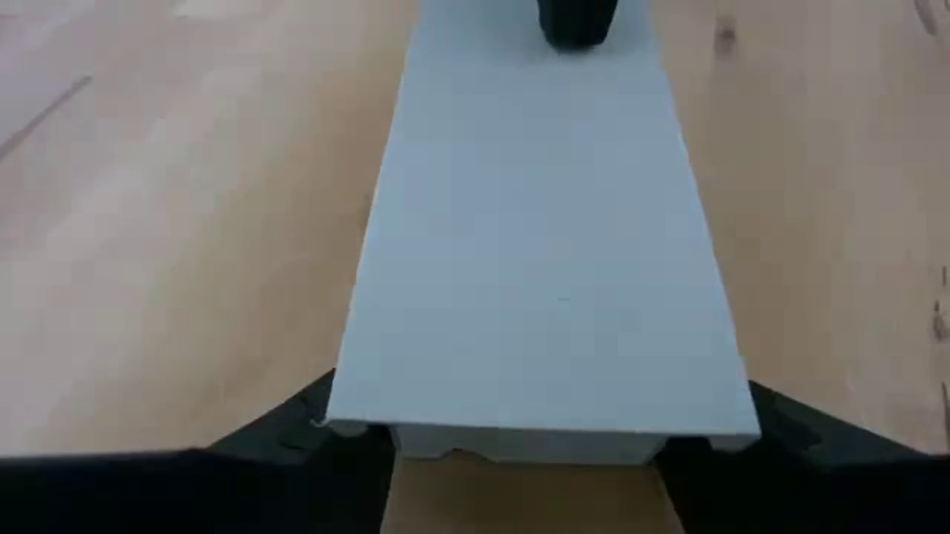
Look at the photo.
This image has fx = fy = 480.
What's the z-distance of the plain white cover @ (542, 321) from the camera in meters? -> 0.072 m
